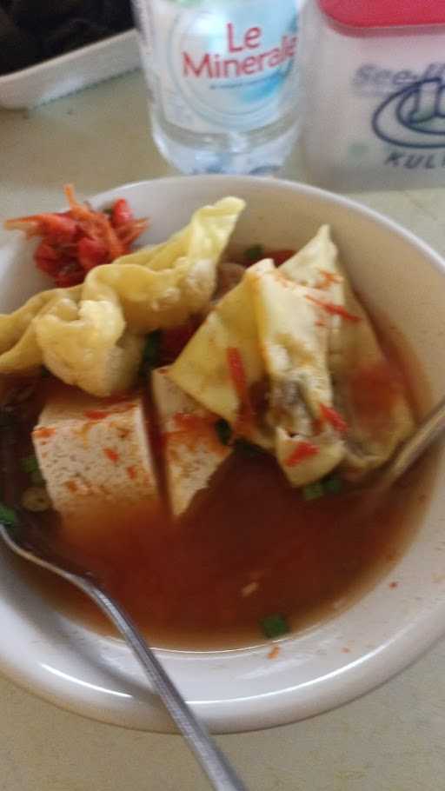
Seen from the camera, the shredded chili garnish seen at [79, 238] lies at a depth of thirteen inches.
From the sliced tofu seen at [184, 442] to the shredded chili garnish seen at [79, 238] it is three inches.
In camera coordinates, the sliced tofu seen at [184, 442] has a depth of thirteen inches.
